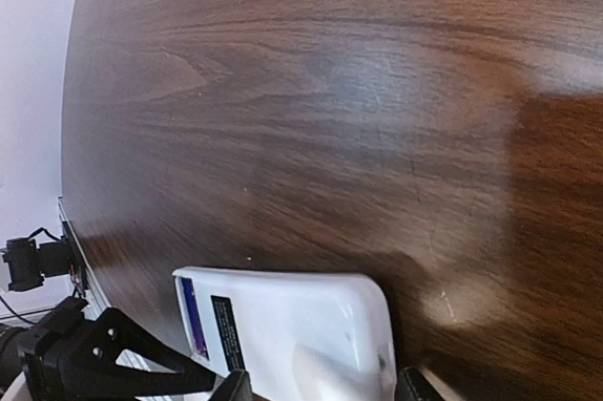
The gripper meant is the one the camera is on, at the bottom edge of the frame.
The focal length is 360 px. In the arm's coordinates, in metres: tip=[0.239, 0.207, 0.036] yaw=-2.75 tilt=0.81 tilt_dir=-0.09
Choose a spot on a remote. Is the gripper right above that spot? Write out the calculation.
Remote: at (292, 336)
Spot straight below the gripper: (342, 376)
Gap right in the image ≈ -0.021 m
Gap up in the image ≈ 0.007 m
Image right, in the arm's axes = (cos(yaw), sin(yaw)) = (cos(-2.75), sin(-2.75)) = (-0.924, -0.382)
Image up, in the arm's axes = (-sin(yaw), cos(yaw)) = (0.382, -0.924)
Move = gap right × image right + gap up × image up = -0.021 × (-0.924, -0.382) + 0.007 × (0.382, -0.924) = (0.022, 0.002) m
Goal = tip + move = (0.239, 0.207) + (0.022, 0.002) = (0.261, 0.209) m
Distance to move = √(0.022² + 0.002²) = 0.022 m
Lined up (within 0.02 m)? 0.022 ≥ 0.02, so no
